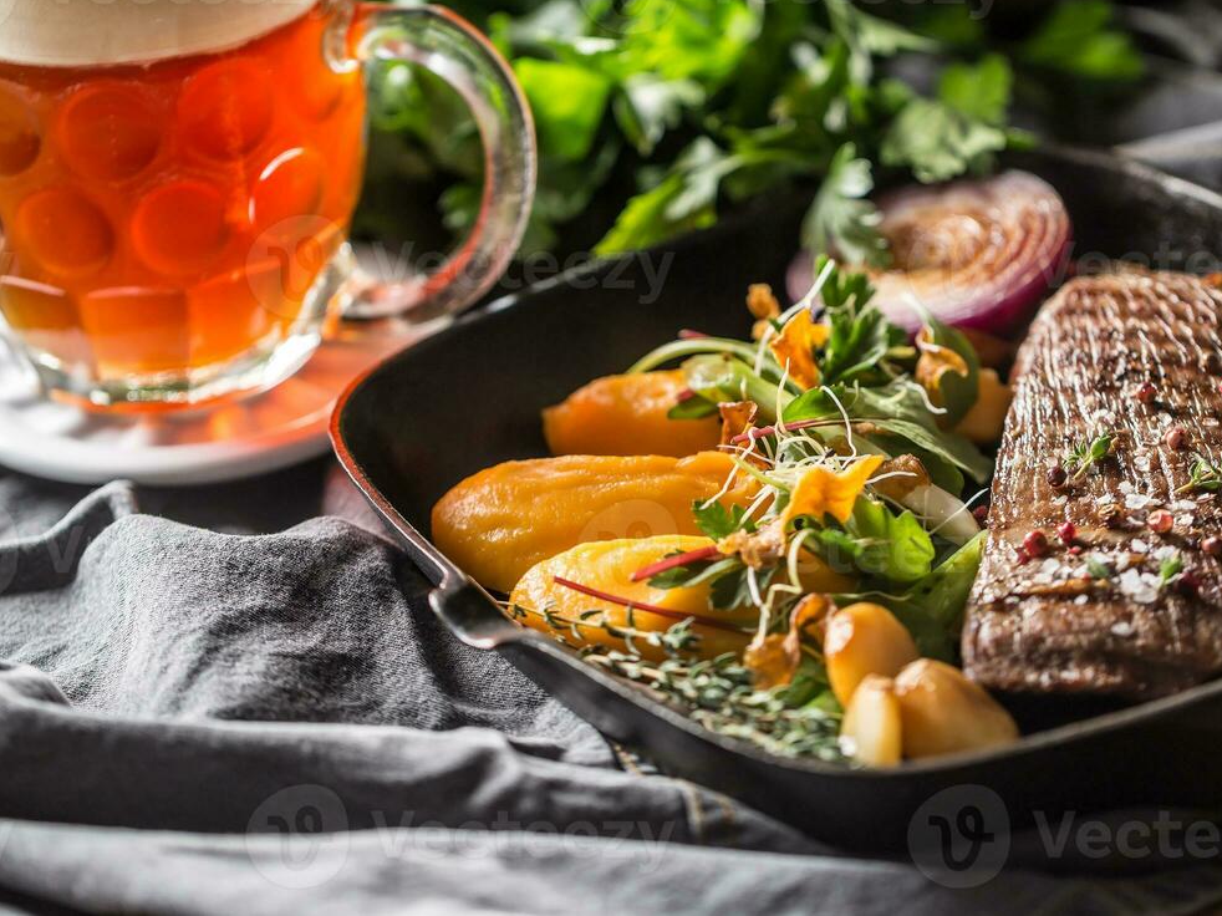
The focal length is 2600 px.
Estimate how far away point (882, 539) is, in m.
0.492
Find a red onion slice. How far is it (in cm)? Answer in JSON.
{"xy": [966, 250], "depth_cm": 59.7}
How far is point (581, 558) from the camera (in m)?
0.498
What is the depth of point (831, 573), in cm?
49.1
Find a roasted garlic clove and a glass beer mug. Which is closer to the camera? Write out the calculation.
Roasted garlic clove: pixel (947, 712), depth ≈ 45.1 cm
Glass beer mug: pixel (164, 82), depth ≈ 53.2 cm
Compare the depths: 45.1 < 53.2
Answer: roasted garlic clove
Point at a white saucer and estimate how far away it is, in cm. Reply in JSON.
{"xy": [138, 437], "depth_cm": 56.9}
